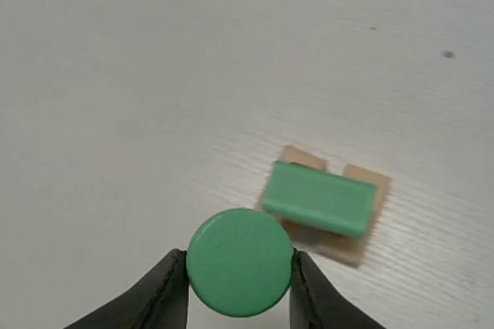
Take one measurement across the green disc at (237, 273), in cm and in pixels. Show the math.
Physical span ≈ 3.0 cm
Edges: (233, 316), (244, 209)
Span in pixels = √((244 − 233)² + (316 − 209)²) = 108 px
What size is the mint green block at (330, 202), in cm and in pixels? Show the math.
Physical span ≈ 5.9 cm
Edges: (267, 186), (372, 213)
Span in pixels = √((372 − 267)² + (213 − 186)²) = 108 px
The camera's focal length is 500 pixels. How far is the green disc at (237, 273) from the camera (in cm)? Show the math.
Depth = focal length × physical span ÷ span in pixels = 500 × 3.0 ÷ 108 = 13.9 cm
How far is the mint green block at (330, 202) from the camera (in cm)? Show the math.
Depth = focal length × physical span ÷ span in pixels = 500 × 5.9 ÷ 108 = 27.3 cm
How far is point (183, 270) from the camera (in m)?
0.134
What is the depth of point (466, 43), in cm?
34.3
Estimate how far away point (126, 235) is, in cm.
35.0
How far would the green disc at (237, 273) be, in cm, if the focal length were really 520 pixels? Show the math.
Depth = focal length × physical span ÷ span in pixels = 520 × 3.0 ÷ 108 = 14.4 cm
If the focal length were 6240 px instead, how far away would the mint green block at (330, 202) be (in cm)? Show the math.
Depth = focal length × physical span ÷ span in pixels = 6240 × 5.9 ÷ 108 = 340.9 cm
